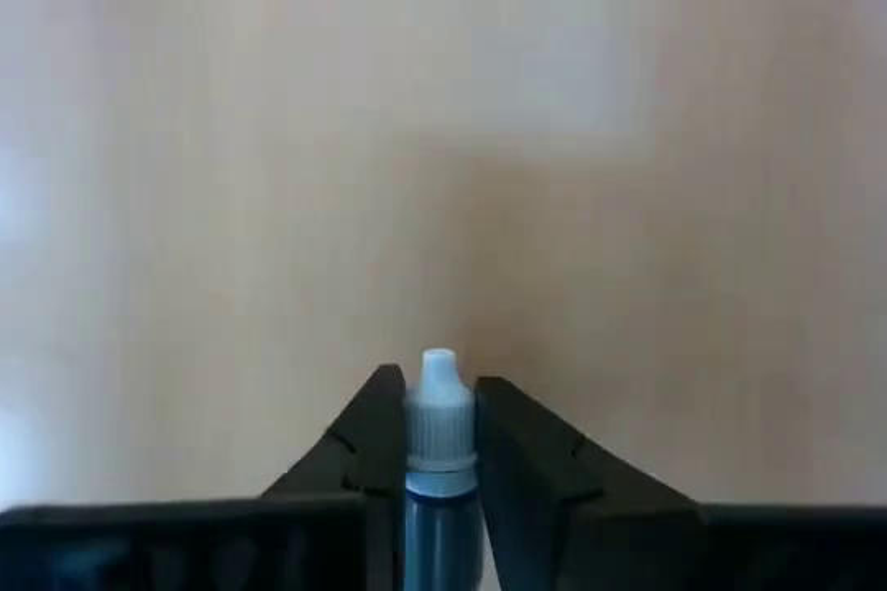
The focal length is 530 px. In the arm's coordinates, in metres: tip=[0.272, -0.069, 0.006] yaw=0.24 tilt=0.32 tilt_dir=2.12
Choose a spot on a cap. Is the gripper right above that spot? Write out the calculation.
Cap: at (439, 481)
Spot straight below the gripper: (446, 393)
Gap right in the image: about -0.001 m
Gap up in the image: about -0.010 m
Image right, in the arm's axes = (cos(yaw), sin(yaw)) = (cos(0.24), sin(0.24)) = (0.971, 0.238)
Image up, in the arm's axes = (-sin(yaw), cos(yaw)) = (-0.238, 0.971)
Move = gap right * image right + gap up * image up = -0.001 * (0.971, 0.238) + (-0.010) * (-0.238, 0.971) = (0.001, -0.010) m
Goal = tip + move = (0.272, -0.069) + (0.001, -0.010) = (0.273, -0.079) m
Distance to move = sqrt(0.001^2 + (-0.010)^2) = 0.010 m
Lined up (within 0.02 m)? 0.010 < 0.02, so yes
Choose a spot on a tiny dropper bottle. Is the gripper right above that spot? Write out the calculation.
Tiny dropper bottle: at (439, 430)
Spot straight below the gripper: (446, 393)
Gap right in the image: about -0.001 m
Gap up in the image: about -0.002 m
Image right, in the arm's axes = (cos(yaw), sin(yaw)) = (cos(0.24), sin(0.24)) = (0.971, 0.238)
Image up, in the arm's axes = (-sin(yaw), cos(yaw)) = (-0.238, 0.971)
Move = gap right * image right + gap up * image up = -0.001 * (0.971, 0.238) + (-0.002) * (-0.238, 0.971) = (0.000, -0.002) m
Goal = tip + move = (0.272, -0.069) + (0.000, -0.002) = (0.272, -0.071) m
Distance to move = sqrt(0.000^2 + (-0.002)^2) = 0.002 m
Lined up (within 0.02 m)? 0.002 < 0.02, so yes
